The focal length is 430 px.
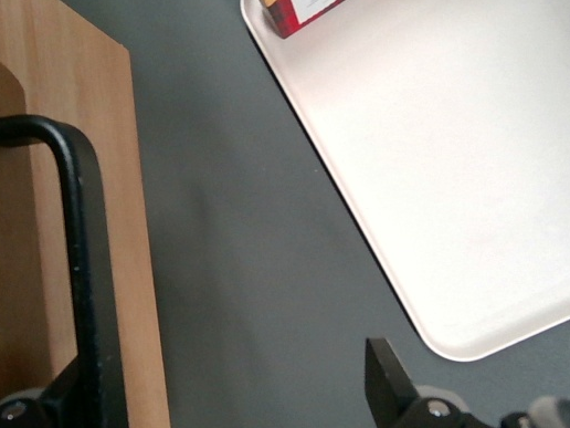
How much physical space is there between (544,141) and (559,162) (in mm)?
21

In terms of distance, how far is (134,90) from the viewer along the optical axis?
405mm

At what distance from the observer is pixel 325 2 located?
0.35 m

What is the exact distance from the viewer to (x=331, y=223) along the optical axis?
0.38 m

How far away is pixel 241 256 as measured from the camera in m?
0.40

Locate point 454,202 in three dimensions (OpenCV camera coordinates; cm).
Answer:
(14.2, -1.0, 36.3)

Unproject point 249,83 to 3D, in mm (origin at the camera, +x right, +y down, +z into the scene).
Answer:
(-33, -120, 387)

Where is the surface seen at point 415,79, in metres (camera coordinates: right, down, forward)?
(0.111, -0.115, 0.363)

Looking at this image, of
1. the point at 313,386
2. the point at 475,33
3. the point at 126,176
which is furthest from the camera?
the point at 313,386

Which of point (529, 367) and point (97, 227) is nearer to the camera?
point (97, 227)

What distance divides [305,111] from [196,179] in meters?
0.12

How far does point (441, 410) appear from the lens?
0.317 feet

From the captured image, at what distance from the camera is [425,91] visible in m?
0.36

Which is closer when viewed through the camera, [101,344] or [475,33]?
[101,344]

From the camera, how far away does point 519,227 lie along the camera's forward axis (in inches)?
14.02

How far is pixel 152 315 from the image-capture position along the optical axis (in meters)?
0.23

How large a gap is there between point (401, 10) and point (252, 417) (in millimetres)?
388

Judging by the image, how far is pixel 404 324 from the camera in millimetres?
375

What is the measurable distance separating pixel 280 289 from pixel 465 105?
0.22m

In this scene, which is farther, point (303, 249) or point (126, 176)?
point (303, 249)

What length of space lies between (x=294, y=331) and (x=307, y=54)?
0.815 feet

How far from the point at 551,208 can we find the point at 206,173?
0.29m

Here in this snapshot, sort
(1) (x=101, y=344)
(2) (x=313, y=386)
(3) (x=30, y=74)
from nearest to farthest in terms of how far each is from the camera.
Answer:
(1) (x=101, y=344)
(3) (x=30, y=74)
(2) (x=313, y=386)
